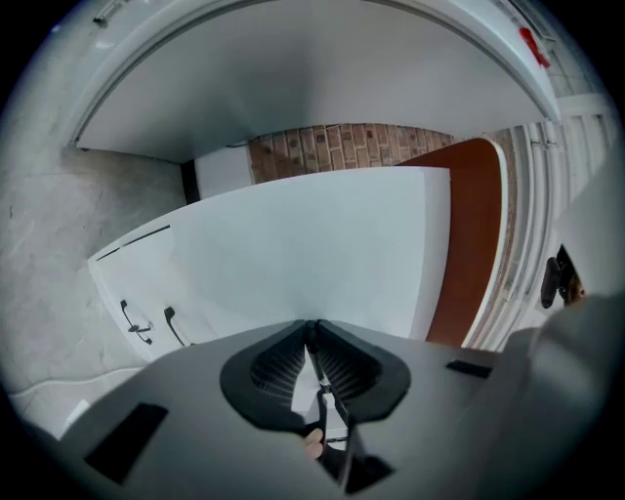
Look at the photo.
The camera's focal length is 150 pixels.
Input: distance camera pixel (x=248, y=158)
Output: around 0.569 m
Input: What depth does the camera see pixel (x=239, y=172) at?
Output: around 0.573 m
Input: Taking depth into account, what's the distance between pixel (x=232, y=178) and pixel (x=239, y=172)?
Output: around 0.041 m
Input: Camera-to-pixel (x=232, y=178) range?
Output: around 0.577 m
Input: Camera-to-pixel (x=378, y=129) range?
Output: around 0.547 m
